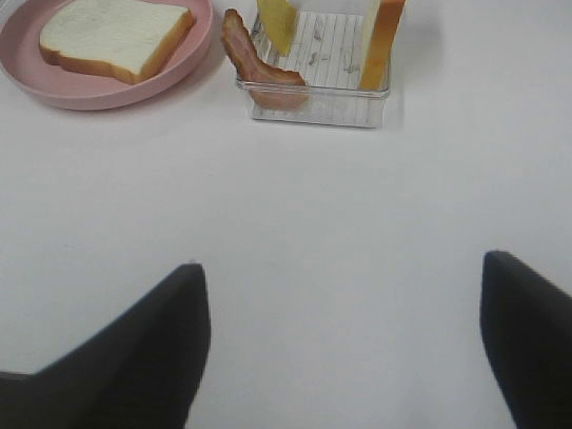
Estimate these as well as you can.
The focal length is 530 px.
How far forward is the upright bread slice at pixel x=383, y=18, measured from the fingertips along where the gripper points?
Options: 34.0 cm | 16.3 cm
34.0 cm
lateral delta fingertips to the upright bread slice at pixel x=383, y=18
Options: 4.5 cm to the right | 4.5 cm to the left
4.5 cm to the right
